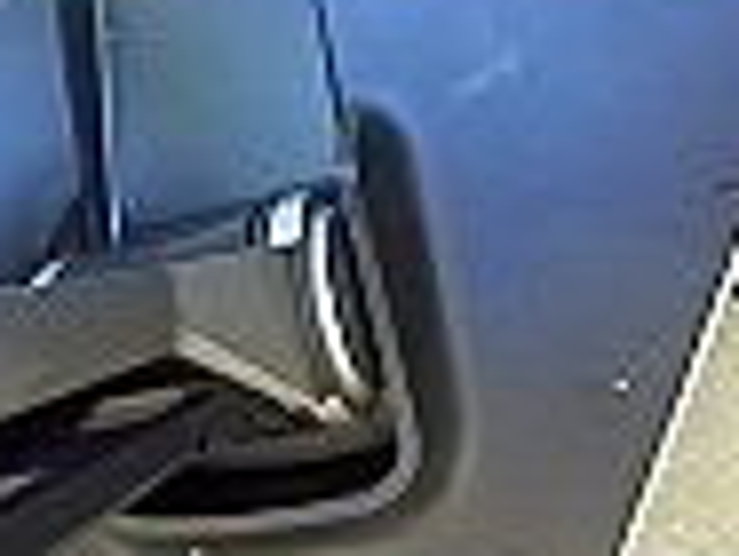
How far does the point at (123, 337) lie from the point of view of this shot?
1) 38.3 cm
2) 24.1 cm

2)

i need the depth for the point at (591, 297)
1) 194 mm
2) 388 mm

2)

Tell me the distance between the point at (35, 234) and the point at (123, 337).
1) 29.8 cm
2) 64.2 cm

1)

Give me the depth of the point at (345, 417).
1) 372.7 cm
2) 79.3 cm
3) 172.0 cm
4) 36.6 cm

4)

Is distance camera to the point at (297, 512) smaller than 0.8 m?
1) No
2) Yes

2)

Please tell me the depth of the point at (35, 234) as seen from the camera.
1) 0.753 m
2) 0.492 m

2)

